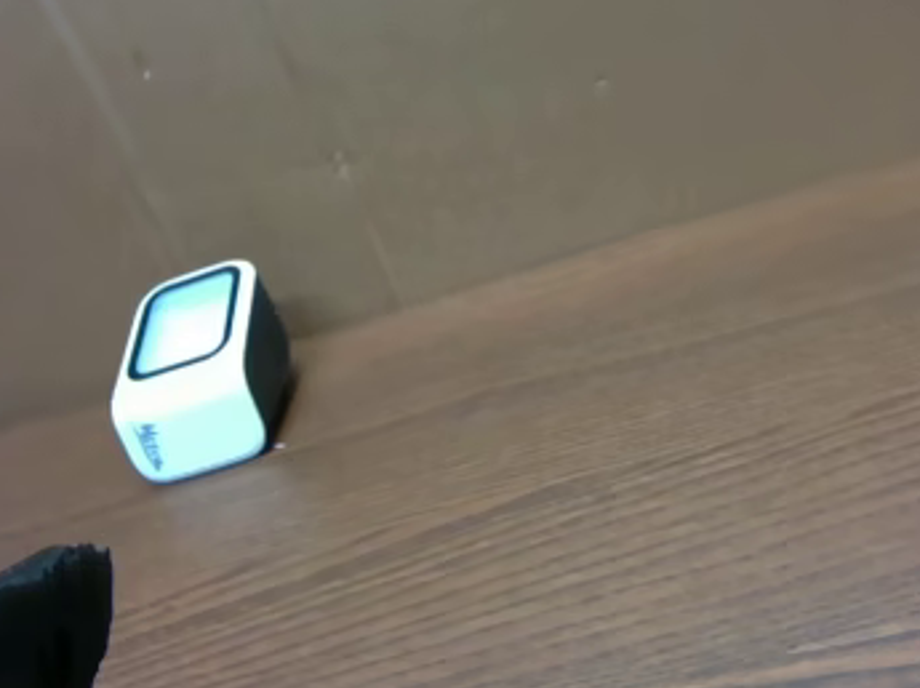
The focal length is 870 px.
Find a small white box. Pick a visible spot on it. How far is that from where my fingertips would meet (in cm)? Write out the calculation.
Where the fingertips would meet: at (521, 597), depth ≈ 9.5 cm
Small white box: at (201, 393), depth ≈ 50.6 cm
Forward = object depth - fingertip depth = 50.6 - 9.5 = 41.1 cm
Right of the fingertips ≈ -18.8 cm
Down from the fingertips ≈ 3.2 cm
Total distance = √(forward² + right² + down²) = √(41.1² + (-18.8)² + 3.2²) = 45.3 cm
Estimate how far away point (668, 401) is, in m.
0.437
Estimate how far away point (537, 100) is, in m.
0.589
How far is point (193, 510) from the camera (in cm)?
49.7
